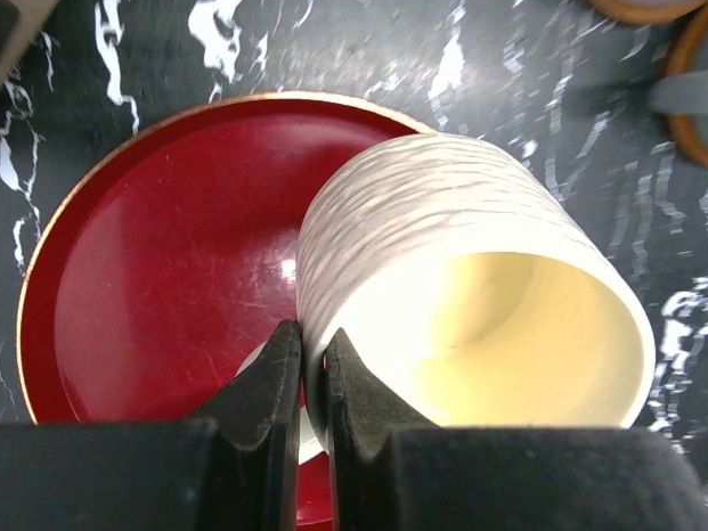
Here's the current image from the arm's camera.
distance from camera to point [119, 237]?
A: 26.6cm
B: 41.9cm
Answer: A
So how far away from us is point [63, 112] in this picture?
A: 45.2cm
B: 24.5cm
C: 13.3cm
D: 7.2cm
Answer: B
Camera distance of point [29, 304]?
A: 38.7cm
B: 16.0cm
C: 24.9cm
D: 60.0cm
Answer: C
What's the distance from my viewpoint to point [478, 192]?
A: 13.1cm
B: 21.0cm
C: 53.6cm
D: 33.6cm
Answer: A
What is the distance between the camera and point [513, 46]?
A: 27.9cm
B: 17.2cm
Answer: A
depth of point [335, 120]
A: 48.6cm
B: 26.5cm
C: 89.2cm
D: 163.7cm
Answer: B
